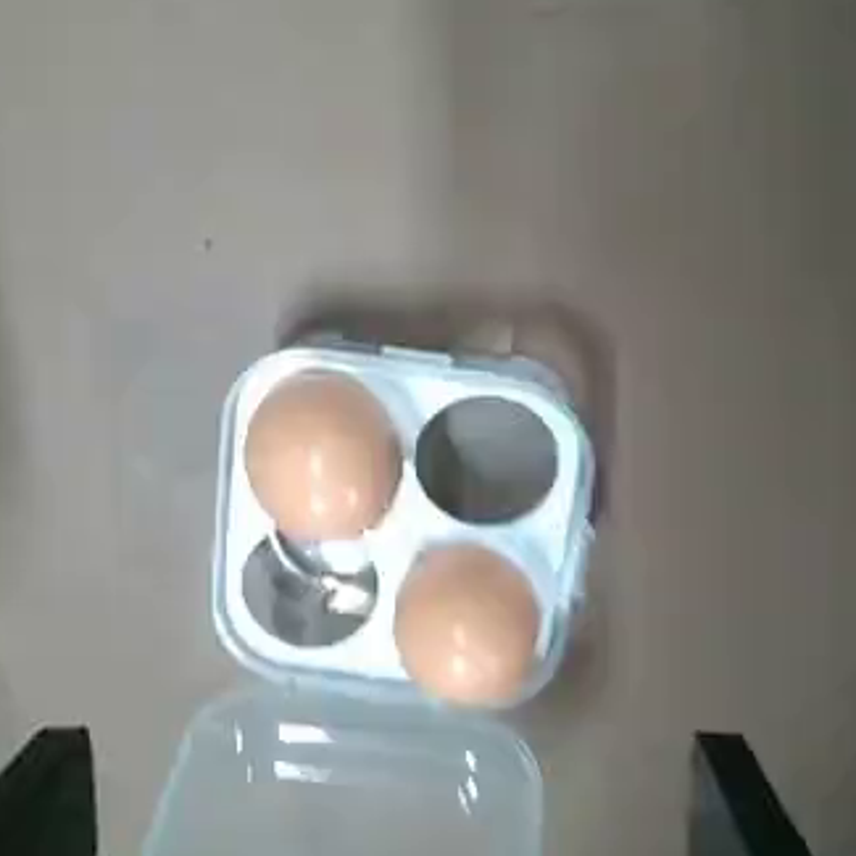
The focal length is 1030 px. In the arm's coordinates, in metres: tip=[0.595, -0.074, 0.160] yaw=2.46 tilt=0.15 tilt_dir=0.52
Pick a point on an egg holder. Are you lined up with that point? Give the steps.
Egg holder: pixel (543, 541)
Spot straight below the gripper: (462, 450)
Error right in the image ≈ 0.025 m
Error up in the image ≈ -0.022 m
Image right, in the arm's axes = (cos(yaw), sin(yaw)) = (cos(2.46), sin(2.46)) = (-0.777, 0.630)
Image up, in the arm's axes = (-sin(yaw), cos(yaw)) = (-0.630, -0.777)
Move = error right * image right + error up * image up = 0.025 * (-0.777, 0.630) + (-0.022) * (-0.630, -0.777) = (-0.006, 0.033) m
New position = tip + move = (0.595, -0.074) + (-0.006, 0.033) = (0.589, -0.041) m
Length of the move = sqrt((-0.006)^2 + 0.033^2) = 0.034 m
Lined up (within 0.02 m)? 0.034 >= 0.02, so no
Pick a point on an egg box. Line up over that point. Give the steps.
Egg box: pixel (496, 454)
Spot straight below the gripper: (462, 450)
Error right in the image ≈ 0.010 m
Error up in the image ≈ -0.002 m
Image right, in the arm's axes = (cos(yaw), sin(yaw)) = (cos(2.46), sin(2.46)) = (-0.777, 0.630)
Image up, in the arm's axes = (-sin(yaw), cos(yaw)) = (-0.630, -0.777)
Move = error right * image right + error up * image up = 0.010 * (-0.777, 0.630) + (-0.002) * (-0.630, -0.777) = (-0.007, 0.008) m
New position = tip + move = (0.595, -0.074) + (-0.007, 0.008) = (0.588, -0.066) m
Length of the move = sqrt((-0.007)^2 + 0.008^2) = 0.011 m
Lined up before the move (within 0.02 m)? 0.011 < 0.02, so yes
